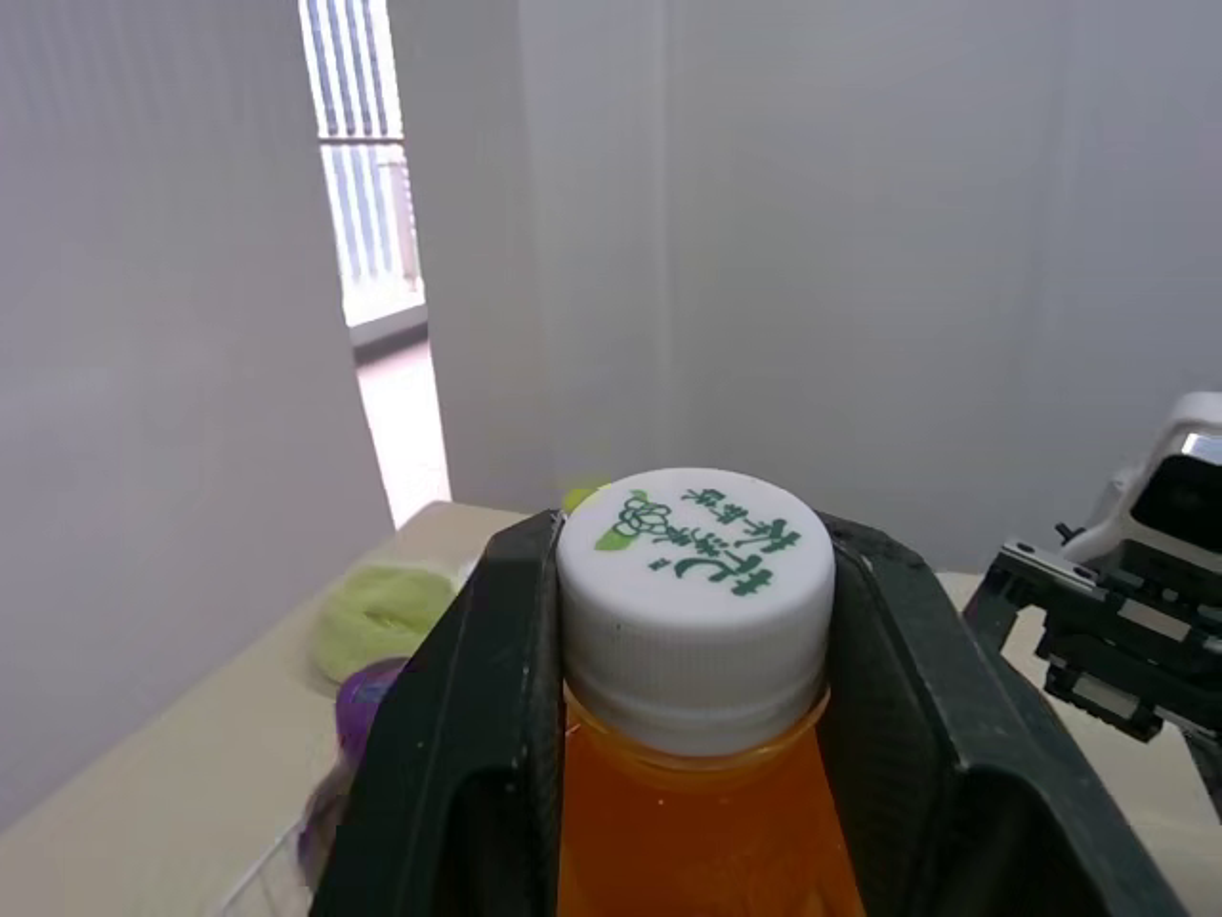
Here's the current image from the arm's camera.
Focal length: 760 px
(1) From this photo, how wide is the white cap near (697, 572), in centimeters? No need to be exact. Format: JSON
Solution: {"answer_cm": 3}
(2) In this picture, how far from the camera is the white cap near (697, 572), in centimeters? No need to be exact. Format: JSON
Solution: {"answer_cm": 8}
